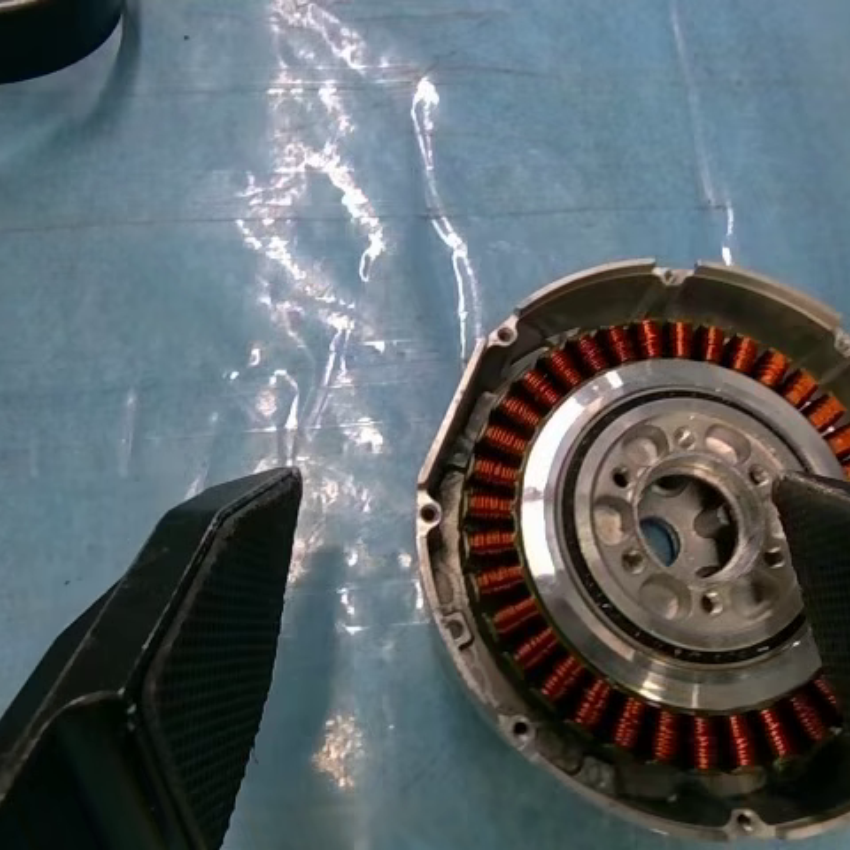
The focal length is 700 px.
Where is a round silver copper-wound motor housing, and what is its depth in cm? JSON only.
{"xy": [606, 574], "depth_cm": 10.8}
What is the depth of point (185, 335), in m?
0.145
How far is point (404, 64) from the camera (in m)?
0.172
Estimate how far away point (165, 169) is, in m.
0.158
